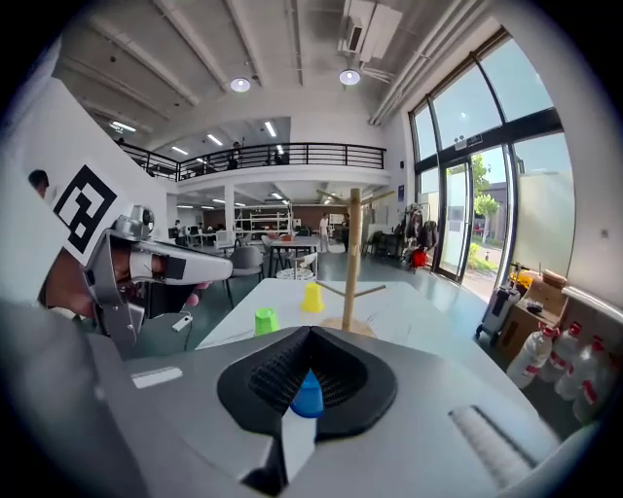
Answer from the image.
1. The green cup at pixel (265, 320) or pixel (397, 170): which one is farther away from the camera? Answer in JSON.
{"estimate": "pixel (397, 170)"}
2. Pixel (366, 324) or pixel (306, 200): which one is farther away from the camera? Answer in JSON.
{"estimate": "pixel (306, 200)"}
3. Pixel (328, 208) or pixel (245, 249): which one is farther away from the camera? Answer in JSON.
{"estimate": "pixel (328, 208)"}
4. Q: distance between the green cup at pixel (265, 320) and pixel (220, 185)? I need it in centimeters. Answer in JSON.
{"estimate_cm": 573}
